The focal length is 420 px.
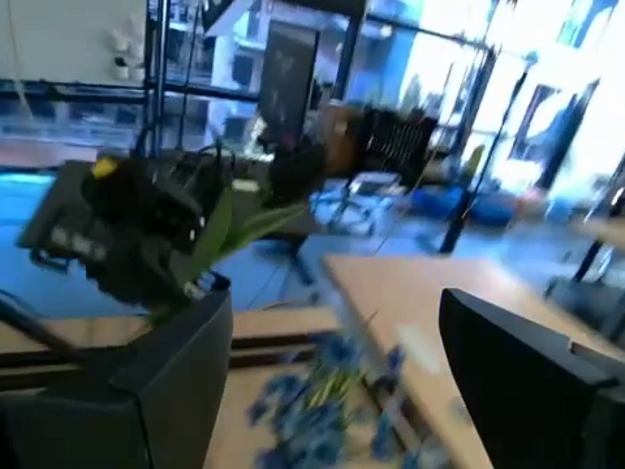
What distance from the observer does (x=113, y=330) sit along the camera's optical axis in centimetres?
88.4

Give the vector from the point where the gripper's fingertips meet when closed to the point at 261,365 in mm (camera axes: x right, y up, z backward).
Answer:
(-117, -259, -782)

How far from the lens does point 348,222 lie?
403.2 cm

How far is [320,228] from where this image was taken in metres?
1.272

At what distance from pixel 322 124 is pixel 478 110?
2367 millimetres

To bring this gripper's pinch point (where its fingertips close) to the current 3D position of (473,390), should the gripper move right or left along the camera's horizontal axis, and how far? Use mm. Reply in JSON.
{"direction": "right", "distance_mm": 26}

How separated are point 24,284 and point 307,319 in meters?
1.969

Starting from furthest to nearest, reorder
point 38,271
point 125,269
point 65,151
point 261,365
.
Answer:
1. point 65,151
2. point 38,271
3. point 261,365
4. point 125,269

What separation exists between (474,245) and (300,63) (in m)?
3.401

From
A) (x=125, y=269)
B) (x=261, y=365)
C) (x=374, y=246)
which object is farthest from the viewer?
(x=374, y=246)

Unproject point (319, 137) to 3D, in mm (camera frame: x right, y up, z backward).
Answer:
(46, 633, -2755)

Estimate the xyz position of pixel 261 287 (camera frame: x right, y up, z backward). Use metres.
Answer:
(-0.331, -0.339, -2.708)

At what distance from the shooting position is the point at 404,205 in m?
4.584

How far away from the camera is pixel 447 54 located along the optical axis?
4.080 m

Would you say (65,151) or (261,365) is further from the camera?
(65,151)

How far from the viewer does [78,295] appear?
7.479 feet

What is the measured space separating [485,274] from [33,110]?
9.971 feet

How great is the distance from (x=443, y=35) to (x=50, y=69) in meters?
3.307

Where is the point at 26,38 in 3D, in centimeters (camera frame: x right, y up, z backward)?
(-177.1, 121.4, -253.8)

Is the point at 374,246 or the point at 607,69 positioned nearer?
the point at 374,246

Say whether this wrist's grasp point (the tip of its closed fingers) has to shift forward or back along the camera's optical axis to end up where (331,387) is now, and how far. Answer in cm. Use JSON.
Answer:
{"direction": "forward", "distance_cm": 32.9}

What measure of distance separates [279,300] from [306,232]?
57.84 inches

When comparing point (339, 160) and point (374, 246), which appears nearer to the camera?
point (339, 160)

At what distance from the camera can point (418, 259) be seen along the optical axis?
1.579 metres

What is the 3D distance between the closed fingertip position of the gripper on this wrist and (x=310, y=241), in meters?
3.372

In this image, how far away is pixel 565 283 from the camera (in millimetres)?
3446

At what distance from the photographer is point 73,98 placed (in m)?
2.823
